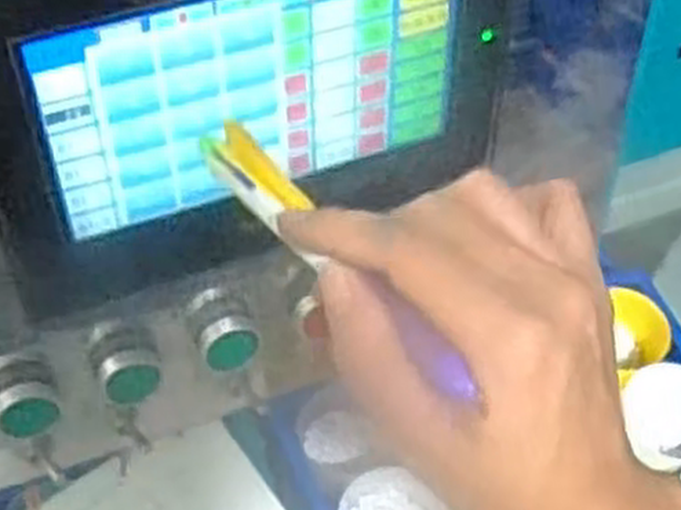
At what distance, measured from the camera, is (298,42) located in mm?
377

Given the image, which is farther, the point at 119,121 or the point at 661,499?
the point at 119,121

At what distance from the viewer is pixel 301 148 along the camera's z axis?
407 mm

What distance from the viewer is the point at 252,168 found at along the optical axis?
35.4 cm

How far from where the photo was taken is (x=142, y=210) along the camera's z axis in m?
0.395

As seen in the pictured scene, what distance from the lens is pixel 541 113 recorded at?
0.455 metres

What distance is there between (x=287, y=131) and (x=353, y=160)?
0.108 ft

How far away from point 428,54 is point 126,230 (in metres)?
0.132

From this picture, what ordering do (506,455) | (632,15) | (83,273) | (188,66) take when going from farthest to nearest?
(632,15) > (83,273) > (188,66) > (506,455)

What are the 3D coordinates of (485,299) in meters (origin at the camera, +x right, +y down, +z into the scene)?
(0.041, 0.013, 0.300)

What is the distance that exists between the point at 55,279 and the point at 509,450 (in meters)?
0.190

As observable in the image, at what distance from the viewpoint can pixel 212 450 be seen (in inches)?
23.08

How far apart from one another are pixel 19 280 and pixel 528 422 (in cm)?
19.9

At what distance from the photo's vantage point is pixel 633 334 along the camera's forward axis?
2.313ft

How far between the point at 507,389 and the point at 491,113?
0.174m

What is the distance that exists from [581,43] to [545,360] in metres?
0.190

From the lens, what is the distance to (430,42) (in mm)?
402

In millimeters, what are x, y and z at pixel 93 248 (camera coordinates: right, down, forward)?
(-94, -2, 398)

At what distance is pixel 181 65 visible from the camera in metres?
0.362

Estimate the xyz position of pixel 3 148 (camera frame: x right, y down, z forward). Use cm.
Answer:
(-11.4, -3.6, 35.5)

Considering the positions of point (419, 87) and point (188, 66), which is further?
point (419, 87)

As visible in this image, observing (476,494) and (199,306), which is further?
(199,306)

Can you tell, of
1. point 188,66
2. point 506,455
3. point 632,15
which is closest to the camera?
point 506,455
